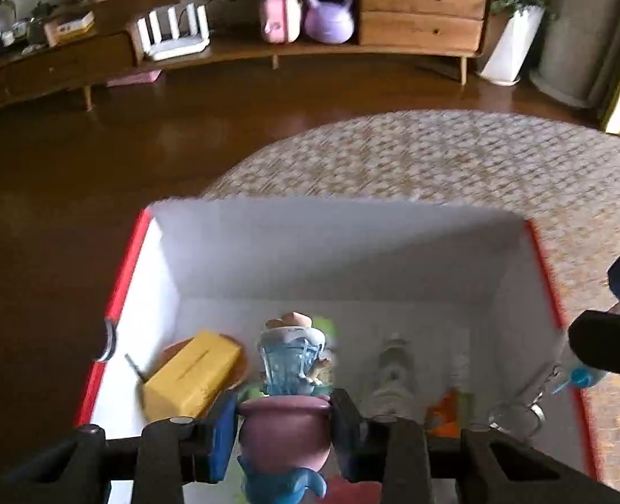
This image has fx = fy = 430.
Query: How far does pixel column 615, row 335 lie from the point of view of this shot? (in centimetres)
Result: 9.9 centimetres
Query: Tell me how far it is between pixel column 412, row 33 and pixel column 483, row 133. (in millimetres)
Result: 1152 millimetres
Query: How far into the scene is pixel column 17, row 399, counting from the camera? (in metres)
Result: 0.808 metres
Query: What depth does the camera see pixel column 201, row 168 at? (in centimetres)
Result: 129.9 centimetres
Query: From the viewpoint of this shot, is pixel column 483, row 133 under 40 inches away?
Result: Yes
